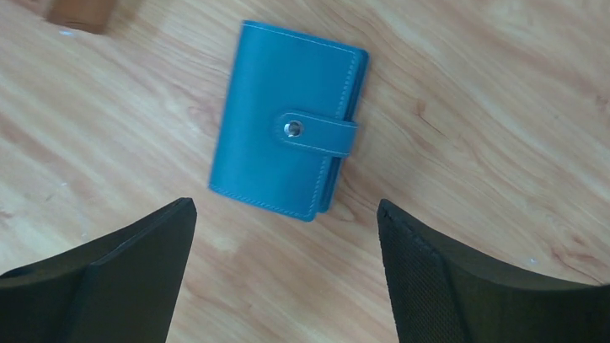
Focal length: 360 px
What is the remaining forward travel for the fingers to reach the wallet?
Answer: 6.6cm.
